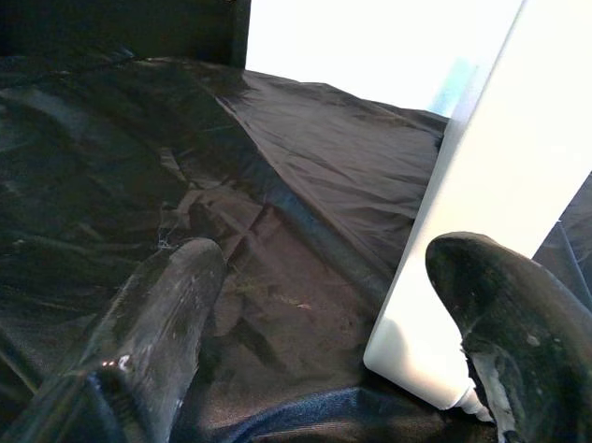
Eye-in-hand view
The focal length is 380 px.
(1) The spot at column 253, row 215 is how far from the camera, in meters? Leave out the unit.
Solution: 0.260
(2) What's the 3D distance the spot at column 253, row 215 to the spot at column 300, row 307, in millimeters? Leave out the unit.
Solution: 89
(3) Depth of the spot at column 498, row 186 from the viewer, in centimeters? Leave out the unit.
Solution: 11.1
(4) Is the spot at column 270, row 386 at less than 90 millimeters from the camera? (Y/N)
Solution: N.
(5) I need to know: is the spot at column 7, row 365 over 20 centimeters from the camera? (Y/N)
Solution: N.
